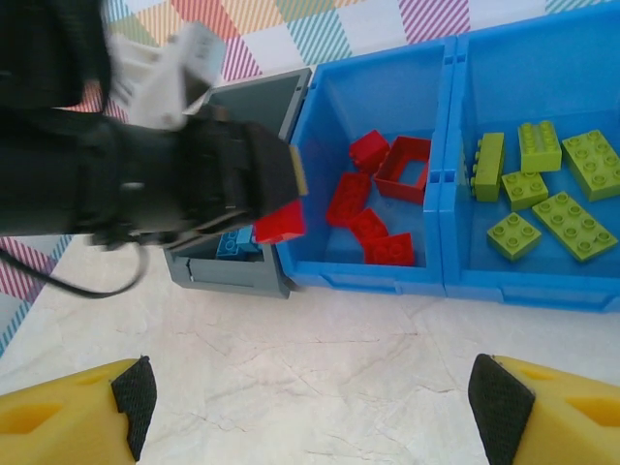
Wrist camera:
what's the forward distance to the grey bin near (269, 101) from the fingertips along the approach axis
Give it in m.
0.435 m
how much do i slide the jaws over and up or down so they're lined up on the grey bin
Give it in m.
Left by 0.049 m and up by 0.011 m
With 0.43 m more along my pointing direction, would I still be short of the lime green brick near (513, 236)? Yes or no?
No
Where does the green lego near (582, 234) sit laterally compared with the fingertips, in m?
Right by 0.234 m
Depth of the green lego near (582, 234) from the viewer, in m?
0.322 m
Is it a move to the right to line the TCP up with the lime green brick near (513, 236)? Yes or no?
Yes
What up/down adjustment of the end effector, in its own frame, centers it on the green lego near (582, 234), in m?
Down by 0.070 m
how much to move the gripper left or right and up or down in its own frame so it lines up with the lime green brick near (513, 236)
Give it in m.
Right by 0.180 m and down by 0.077 m
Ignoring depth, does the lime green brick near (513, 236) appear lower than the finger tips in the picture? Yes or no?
No
